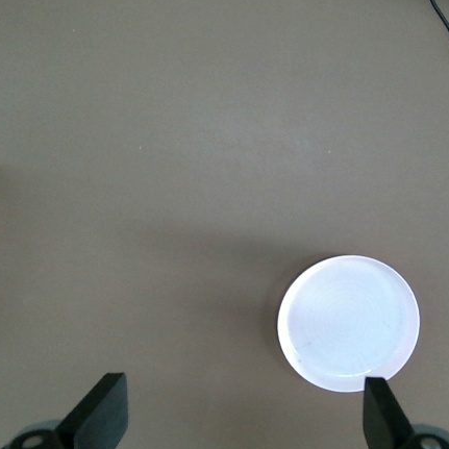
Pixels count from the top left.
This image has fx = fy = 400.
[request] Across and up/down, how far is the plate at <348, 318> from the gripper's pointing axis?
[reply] right by 11.1 centimeters, then down by 8.7 centimeters
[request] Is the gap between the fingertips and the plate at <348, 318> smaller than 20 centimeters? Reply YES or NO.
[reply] NO
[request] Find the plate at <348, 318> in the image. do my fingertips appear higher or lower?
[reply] lower
